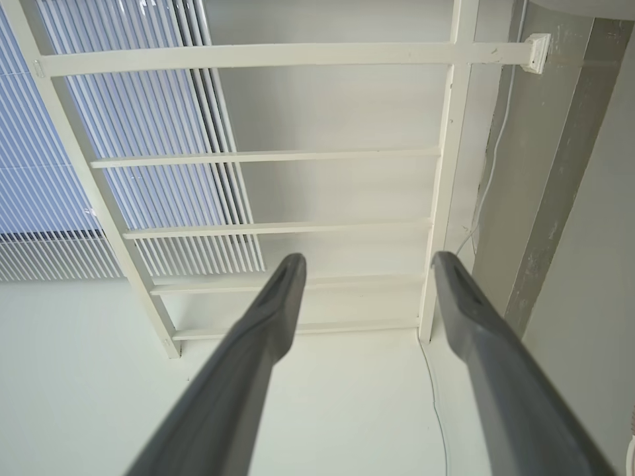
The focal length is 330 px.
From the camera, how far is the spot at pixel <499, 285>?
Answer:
About 0.816 m.
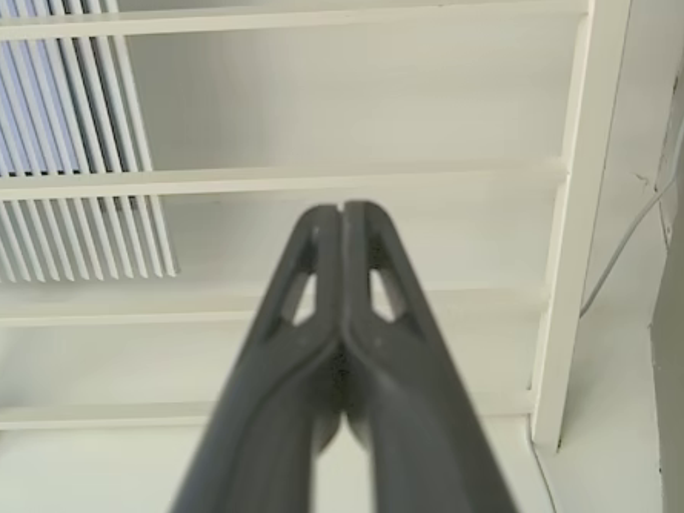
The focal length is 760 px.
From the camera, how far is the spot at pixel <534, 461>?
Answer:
About 1.104 m.
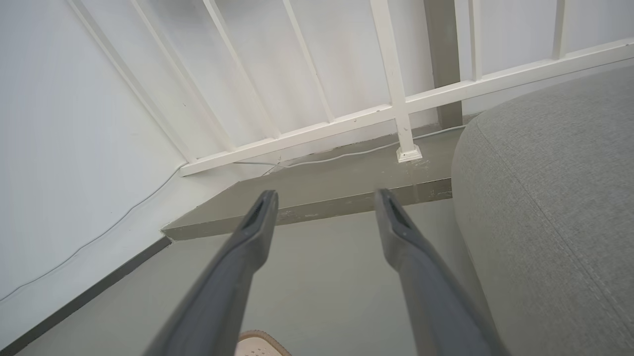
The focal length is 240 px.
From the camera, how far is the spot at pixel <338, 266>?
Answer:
About 0.625 m.
